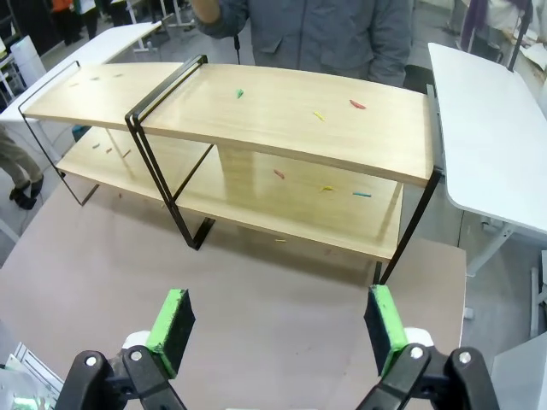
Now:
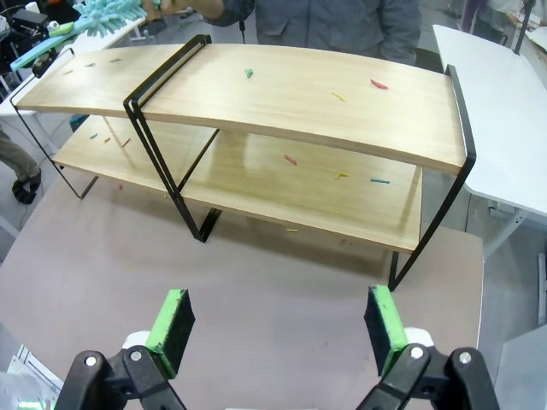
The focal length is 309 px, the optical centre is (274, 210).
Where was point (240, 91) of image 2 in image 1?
[231, 110]
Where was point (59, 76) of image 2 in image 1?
[65, 88]
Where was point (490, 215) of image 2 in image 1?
[482, 231]
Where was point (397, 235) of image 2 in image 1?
[376, 245]
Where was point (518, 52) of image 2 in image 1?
[512, 69]
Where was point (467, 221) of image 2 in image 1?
[459, 237]
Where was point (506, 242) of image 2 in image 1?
[497, 256]
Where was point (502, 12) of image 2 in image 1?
[499, 29]
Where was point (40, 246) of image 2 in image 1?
[41, 249]
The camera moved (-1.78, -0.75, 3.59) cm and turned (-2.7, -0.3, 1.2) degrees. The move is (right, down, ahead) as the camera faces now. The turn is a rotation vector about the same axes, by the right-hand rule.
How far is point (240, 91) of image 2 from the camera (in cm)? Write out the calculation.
In image 1: (231, 110)
Lens distortion: too large to triangulate
Depth ≈ 36.6 cm
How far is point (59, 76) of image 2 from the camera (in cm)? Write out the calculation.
In image 1: (65, 88)
Lens distortion: too large to triangulate
Depth ≈ 50.4 cm
